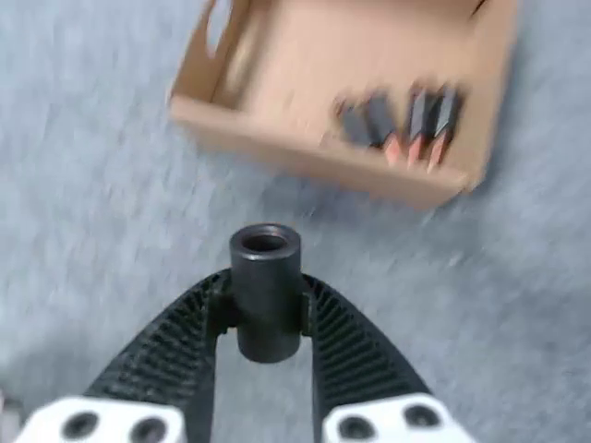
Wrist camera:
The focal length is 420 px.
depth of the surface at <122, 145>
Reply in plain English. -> From the viewpoint of this photo, the surface at <122, 145> is 29.9 centimeters away.
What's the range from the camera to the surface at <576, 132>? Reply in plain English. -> The camera is separated from the surface at <576, 132> by 29.3 centimeters.
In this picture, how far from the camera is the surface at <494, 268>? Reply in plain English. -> From the lens, the surface at <494, 268> is about 28.1 centimeters away.
